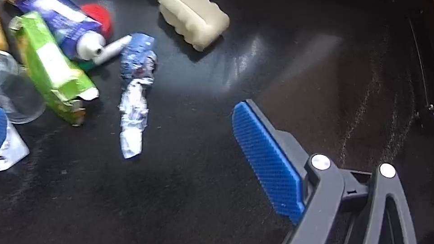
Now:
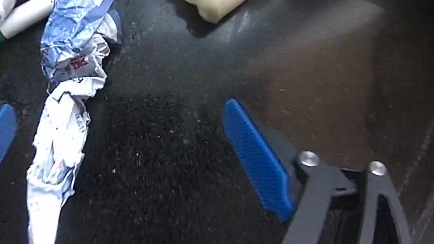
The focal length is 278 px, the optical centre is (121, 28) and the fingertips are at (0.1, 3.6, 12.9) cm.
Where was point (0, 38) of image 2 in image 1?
[93, 64]
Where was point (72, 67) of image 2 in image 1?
[138, 73]
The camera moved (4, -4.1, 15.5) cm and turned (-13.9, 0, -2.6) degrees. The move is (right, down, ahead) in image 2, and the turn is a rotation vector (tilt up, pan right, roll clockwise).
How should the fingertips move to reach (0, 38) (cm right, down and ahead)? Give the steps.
In image 1: (93, 64)
Lens distortion: too large to triangulate
Estimated depth ≈ 15.2 cm
Right of the camera ≈ -7.1 cm
Down from the camera ≈ 0.6 cm
From the fingertips = (right, down, depth) − fingertips = (-7.1, 0.6, 15.2) − (0.1, 3.6, 12.9) = (-7.2, -3.0, 2.3) cm
Between the fingers? no
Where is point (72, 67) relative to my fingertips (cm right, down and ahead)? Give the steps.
In image 1: (138, 73)
Lens distortion: small
Corrected for the turn = (138, 73) rotated by (13.9, 0, 2.6) degrees = (137, 6)
Disparity in x = 137 − 72 = 65 px
Pixels from centre = 137 − 121 = 16 px
Depth = (focal length × move right − pixels from centre × move ahead) ÷ disparity = (278 × 4 − 16 × 15.5) ÷ 65 = (1112 − 248) ÷ 65 = 864 ÷ 65 = 13.3 cm
Right of the camera = (x − centre x) × depth ÷ focal length = (72 − 121) × 13.3 ÷ 278 = -2.3 cm
Down from the camera = (y − centre y) × depth ÷ focal length = (67 − 28) × 13.3 ÷ 278 = 1.9 cm
From the fingertips = (right, down, depth) − fingertips = (-2.3, 1.9, 13.3) − (0.1, 3.6, 12.9) = (-2.4, -1.7, 0.4) cm
Between the fingers? maybe
